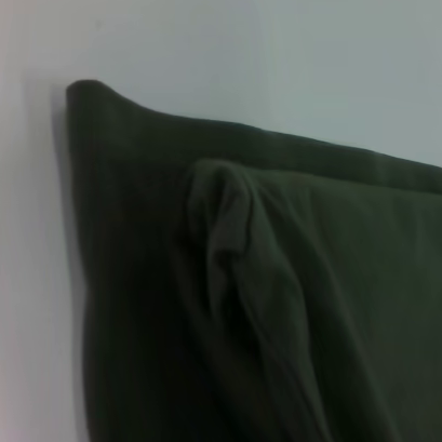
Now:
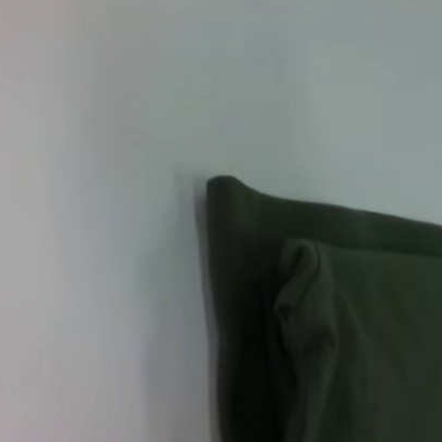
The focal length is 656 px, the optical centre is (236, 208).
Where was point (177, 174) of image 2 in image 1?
[26, 80]
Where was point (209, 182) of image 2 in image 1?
[69, 88]
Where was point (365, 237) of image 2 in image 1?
[279, 162]
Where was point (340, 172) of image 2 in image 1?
[247, 86]
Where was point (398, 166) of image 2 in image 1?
[317, 83]
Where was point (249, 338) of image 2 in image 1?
[127, 287]
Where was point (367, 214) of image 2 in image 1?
[281, 136]
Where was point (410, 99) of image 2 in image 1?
[329, 8]
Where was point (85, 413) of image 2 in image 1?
out of view
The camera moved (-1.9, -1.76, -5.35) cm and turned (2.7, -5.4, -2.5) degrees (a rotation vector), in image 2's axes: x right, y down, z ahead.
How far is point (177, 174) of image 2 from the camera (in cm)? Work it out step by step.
Same point in image 1: (26, 80)
Lens distortion: small
With the camera's turn undone = (26, 80) rotated by (-2.7, 5.4, 2.5) degrees = (99, 107)
Disparity in x = 99 - 177 = -78 px
Pixels from centre = 99 - 236 = -137 px
Depth = (focal length · move right - pixels from centre · move ahead) / disparity = (656 · (-1.9) - (-137) · (-5.35)) / (-78) = (-1246.4 - 732.95) / (-78) = -1979.35 / (-78) = 25.4 cm
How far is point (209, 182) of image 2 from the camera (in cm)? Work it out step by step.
Same point in image 1: (69, 88)
Lens distortion: small
With the camera's turn undone = (69, 88) rotated by (-2.7, 5.4, 2.5) degrees = (139, 116)
Disparity in x = 139 - 209 = -70 px
Pixels from centre = 139 - 236 = -97 px
Depth = (focal length · move right - pixels from centre · move ahead) / disparity = (656 · (-1.9) - (-97) · (-5.35)) / (-70) = (-1246.4 - 518.95) / (-70) = -1765.35 / (-70) = 25.2 cm
